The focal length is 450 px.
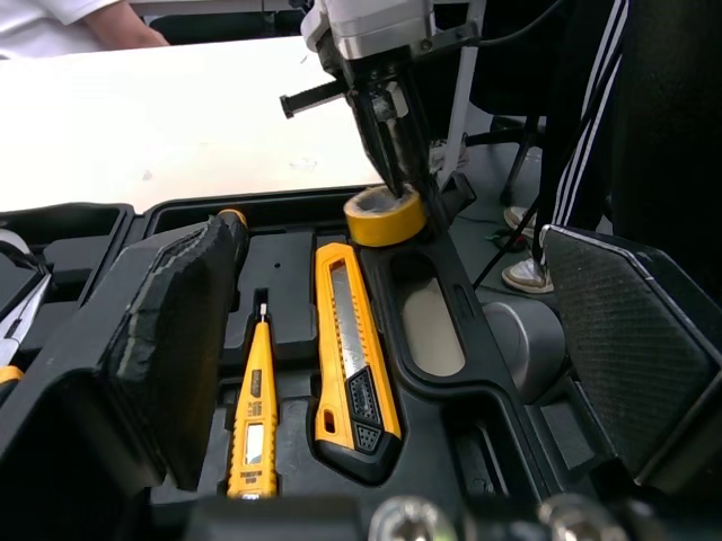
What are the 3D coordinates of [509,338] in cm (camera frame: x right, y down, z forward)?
(12.8, 6.0, 38.3)

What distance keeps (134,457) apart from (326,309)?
0.175 metres

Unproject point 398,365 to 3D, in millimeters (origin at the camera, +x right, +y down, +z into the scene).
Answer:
(17, 44, 204)

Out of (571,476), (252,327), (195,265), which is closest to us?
(195,265)

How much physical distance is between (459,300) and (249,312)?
0.112 m

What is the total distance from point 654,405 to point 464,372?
0.140 metres

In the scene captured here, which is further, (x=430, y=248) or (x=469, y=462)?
(x=430, y=248)

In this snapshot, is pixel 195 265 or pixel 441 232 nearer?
pixel 195 265

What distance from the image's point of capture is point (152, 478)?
64 millimetres

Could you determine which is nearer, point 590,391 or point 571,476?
point 590,391

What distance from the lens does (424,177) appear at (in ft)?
0.870

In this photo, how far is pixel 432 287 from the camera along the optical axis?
26.3 cm

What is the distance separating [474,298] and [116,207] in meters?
0.233

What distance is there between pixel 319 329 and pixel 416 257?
76 mm

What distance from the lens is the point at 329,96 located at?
277mm

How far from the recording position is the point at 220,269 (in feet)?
0.274

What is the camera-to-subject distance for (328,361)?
0.688ft

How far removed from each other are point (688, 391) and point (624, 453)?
0.066 feet

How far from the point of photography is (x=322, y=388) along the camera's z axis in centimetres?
21.7

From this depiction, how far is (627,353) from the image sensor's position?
71 millimetres

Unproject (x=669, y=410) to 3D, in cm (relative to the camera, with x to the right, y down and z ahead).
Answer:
(4.4, 2.0, 6.2)

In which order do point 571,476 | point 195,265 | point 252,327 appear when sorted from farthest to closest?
point 252,327 > point 571,476 > point 195,265

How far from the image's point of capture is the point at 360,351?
214 millimetres
